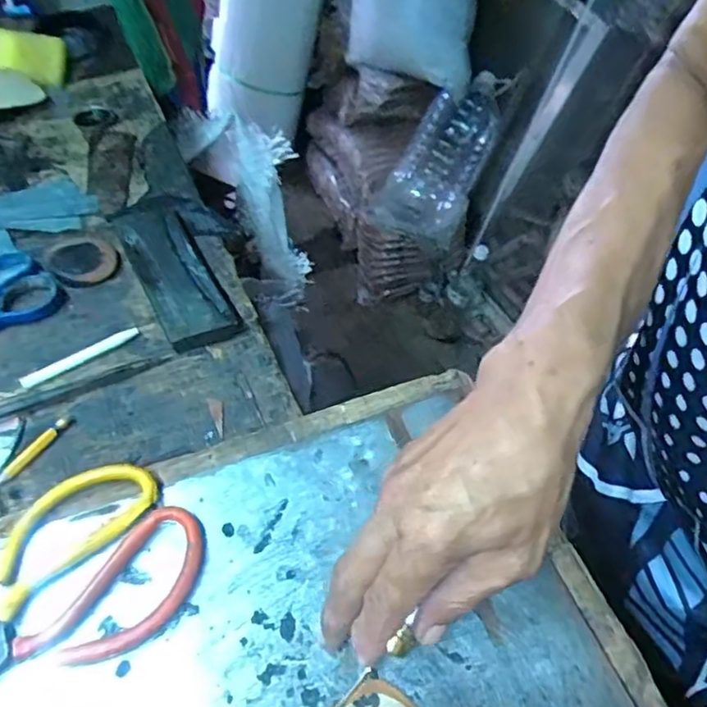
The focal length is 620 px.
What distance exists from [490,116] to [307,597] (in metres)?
1.489

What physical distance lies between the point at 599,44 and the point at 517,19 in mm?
292

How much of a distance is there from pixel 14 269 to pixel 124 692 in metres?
0.340

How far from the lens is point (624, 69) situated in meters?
1.712

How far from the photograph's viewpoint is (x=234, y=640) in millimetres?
317

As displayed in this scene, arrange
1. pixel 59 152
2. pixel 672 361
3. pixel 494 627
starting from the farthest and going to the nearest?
1. pixel 59 152
2. pixel 494 627
3. pixel 672 361

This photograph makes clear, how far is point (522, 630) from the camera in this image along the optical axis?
1.053 feet

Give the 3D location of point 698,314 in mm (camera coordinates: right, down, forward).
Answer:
(147, -17, 262)

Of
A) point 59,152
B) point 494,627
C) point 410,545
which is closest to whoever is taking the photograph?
point 410,545

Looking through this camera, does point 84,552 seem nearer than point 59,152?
Yes

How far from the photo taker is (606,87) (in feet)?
5.594

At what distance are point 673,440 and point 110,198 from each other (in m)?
0.514

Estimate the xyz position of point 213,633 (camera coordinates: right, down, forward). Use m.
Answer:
(-0.072, 0.145, 0.319)

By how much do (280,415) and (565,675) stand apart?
23.3cm

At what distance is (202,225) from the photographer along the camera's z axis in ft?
1.816

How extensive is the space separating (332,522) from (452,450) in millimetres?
111

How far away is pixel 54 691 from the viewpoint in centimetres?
29.8

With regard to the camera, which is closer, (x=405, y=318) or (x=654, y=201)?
(x=654, y=201)

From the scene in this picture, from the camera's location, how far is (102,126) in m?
0.658

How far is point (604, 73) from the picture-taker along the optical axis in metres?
1.630

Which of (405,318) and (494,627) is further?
(405,318)

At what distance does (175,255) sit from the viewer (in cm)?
51.0

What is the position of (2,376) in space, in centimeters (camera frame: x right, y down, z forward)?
(-24.7, 1.6, 43.3)
